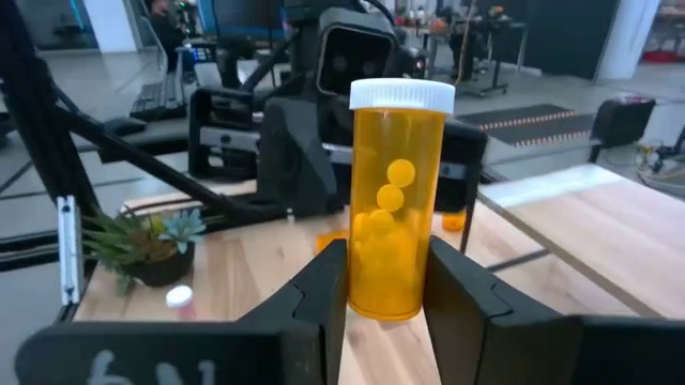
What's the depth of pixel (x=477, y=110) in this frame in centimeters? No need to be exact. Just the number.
385

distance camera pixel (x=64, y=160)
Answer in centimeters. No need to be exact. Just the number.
48

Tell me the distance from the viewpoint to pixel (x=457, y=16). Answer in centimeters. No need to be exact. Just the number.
426

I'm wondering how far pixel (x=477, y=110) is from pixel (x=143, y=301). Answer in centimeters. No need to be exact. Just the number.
395

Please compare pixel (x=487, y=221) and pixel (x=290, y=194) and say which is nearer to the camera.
pixel (x=290, y=194)

